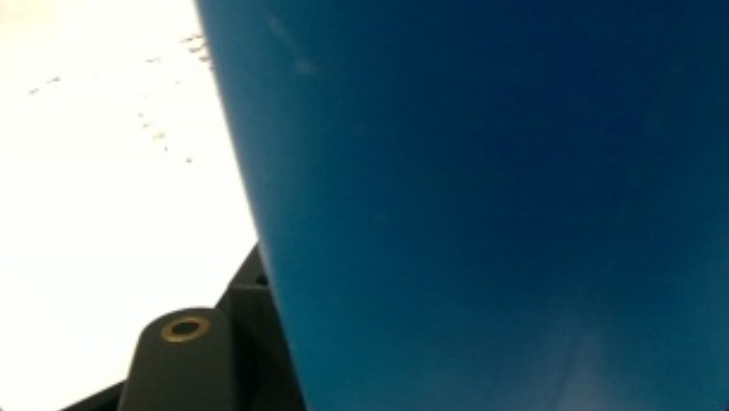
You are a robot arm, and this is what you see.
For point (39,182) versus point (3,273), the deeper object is point (39,182).
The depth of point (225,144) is 21.8 cm.
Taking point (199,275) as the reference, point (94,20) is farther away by 12.9 cm.
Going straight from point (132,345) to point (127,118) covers 11.5 cm.
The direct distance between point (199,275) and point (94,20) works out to 20.4 cm.
